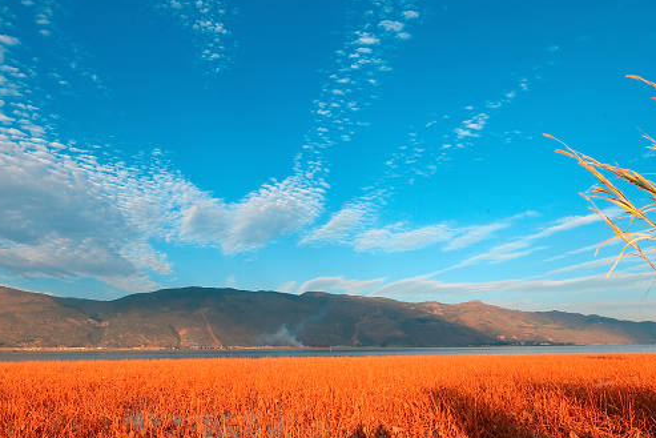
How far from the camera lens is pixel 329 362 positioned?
31.6 metres

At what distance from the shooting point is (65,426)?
11309 millimetres

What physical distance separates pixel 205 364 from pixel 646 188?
2984 cm

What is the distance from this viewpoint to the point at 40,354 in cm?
7012

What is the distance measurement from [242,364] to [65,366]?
9.55m

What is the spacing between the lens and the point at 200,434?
36.2 feet

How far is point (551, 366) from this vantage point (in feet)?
79.8

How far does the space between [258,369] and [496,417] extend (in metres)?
15.4

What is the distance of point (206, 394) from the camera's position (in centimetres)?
1635

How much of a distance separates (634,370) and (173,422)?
18.4 metres

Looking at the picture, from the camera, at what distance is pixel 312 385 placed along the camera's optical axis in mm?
17101

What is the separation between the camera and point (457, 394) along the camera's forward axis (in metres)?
14.7

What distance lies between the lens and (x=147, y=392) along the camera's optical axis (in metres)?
17.1

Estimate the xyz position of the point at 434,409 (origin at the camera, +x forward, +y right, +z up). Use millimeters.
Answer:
(12781, 2533, -4479)

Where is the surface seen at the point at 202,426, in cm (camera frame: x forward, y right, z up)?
(1186, -267, -448)

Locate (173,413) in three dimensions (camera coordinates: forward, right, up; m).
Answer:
(13.70, -3.82, -4.84)

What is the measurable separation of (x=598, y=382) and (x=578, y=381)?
59 centimetres
